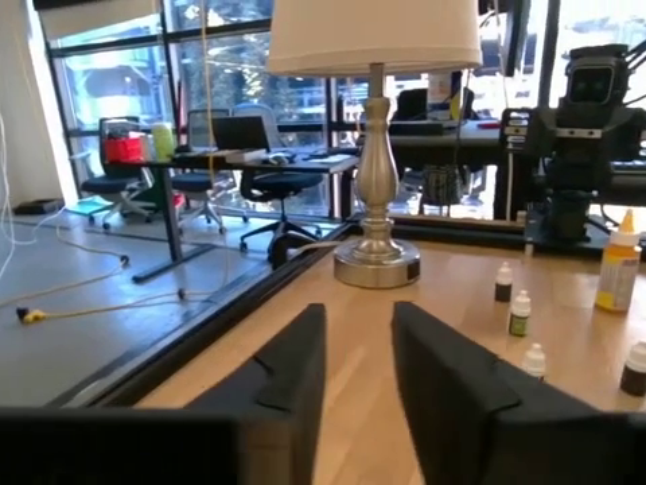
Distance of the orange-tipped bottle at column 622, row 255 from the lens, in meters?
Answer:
About 0.483 m.
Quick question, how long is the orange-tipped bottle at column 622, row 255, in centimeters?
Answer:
I'd guess 11.9 cm.
